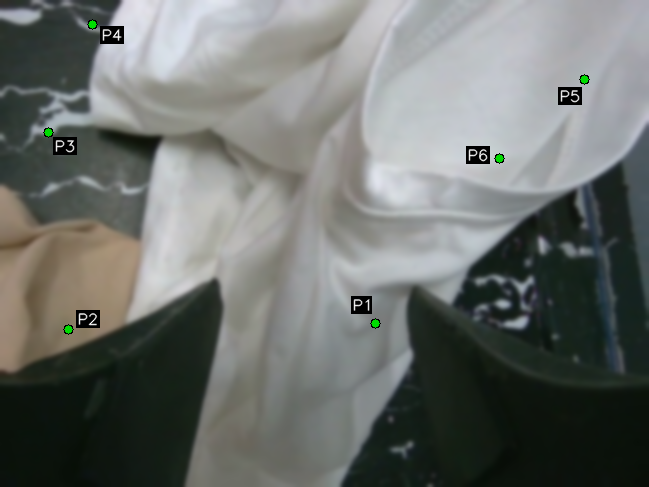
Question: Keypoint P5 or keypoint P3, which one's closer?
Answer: keypoint P5

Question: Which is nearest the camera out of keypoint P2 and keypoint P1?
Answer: keypoint P1

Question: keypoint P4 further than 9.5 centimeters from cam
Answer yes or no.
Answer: yes

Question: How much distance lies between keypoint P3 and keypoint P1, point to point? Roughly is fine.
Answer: 19 centimeters

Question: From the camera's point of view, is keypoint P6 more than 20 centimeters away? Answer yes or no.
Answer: no

